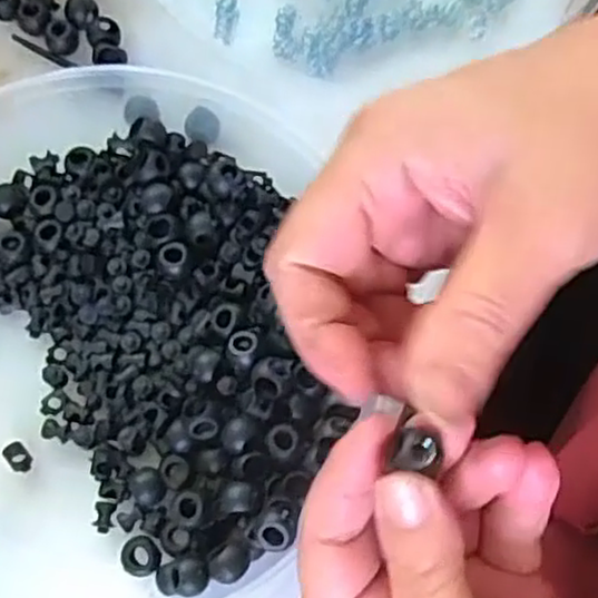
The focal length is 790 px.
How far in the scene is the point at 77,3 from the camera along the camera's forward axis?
395 mm

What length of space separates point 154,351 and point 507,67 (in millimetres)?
188

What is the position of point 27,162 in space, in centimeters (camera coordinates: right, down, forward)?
(-12.3, -6.1, 36.7)

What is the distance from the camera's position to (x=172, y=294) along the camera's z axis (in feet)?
1.119

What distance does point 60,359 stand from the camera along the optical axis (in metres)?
0.338

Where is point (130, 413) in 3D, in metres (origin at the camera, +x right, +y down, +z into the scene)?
(-0.070, 0.048, 0.326)

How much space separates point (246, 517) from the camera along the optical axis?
0.954 feet

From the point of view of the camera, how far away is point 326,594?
225 mm

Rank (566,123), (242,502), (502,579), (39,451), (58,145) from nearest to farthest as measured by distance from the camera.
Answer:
1. (566,123)
2. (502,579)
3. (242,502)
4. (39,451)
5. (58,145)

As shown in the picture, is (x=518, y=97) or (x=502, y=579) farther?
(x=502, y=579)

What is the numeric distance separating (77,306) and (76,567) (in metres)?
0.109

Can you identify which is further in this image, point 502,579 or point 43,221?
point 43,221

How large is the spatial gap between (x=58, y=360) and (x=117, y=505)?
0.068 meters

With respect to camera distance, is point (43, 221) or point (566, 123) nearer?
point (566, 123)

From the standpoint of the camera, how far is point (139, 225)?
352 mm

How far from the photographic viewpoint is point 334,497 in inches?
8.54

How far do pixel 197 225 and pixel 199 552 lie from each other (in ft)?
0.441

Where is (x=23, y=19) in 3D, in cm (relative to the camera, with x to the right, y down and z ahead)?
(-13.3, -13.4, 39.9)

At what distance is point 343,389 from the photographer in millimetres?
209

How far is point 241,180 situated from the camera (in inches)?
13.57

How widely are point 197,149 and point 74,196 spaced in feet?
0.192

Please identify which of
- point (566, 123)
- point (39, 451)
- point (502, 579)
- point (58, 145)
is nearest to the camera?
point (566, 123)

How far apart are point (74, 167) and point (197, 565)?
0.609ft
